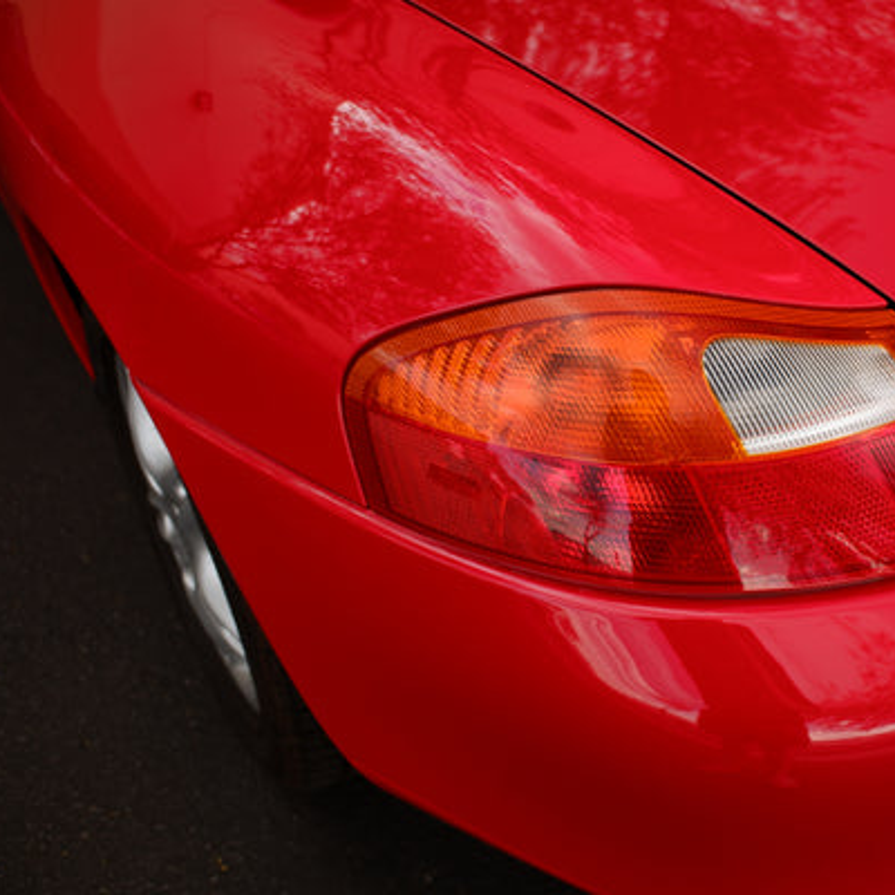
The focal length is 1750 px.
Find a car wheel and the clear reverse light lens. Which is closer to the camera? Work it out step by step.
Car wheel: at (220, 611), depth ≈ 148.2 cm
Clear reverse light lens: at (806, 390), depth ≈ 108.8 cm
Depths: 108.8 < 148.2
Closer to the camera: clear reverse light lens
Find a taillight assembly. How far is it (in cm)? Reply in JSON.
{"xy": [694, 444], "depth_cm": 107.4}
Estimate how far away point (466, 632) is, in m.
1.077
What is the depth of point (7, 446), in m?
1.917
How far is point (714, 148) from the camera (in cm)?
116.3
